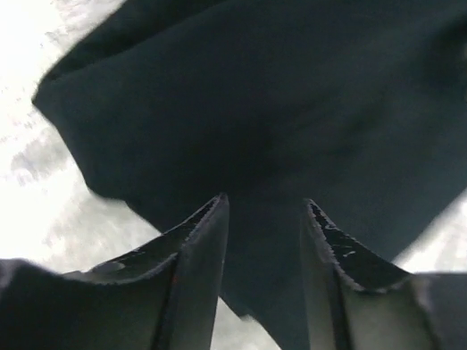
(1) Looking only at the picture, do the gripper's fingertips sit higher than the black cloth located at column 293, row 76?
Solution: no
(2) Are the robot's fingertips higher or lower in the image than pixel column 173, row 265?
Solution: higher
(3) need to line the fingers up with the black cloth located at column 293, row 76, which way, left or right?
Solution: right
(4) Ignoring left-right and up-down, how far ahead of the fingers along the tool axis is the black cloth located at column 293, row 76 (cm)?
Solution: 7 centimetres
